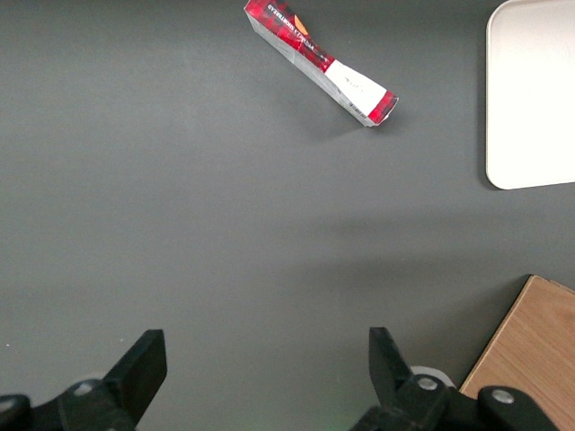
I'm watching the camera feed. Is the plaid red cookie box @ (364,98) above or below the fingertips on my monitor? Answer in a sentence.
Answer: In the photo, the plaid red cookie box @ (364,98) is above the fingertips.
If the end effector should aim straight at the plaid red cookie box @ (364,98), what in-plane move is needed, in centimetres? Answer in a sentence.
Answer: Getting the TCP in line with the plaid red cookie box takes 10 centimetres right and 15 centimetres up.
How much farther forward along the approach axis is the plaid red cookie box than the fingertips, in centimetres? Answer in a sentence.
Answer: For the fingertips to be even with the plaid red cookie box, the arm must advance 29 centimetres.
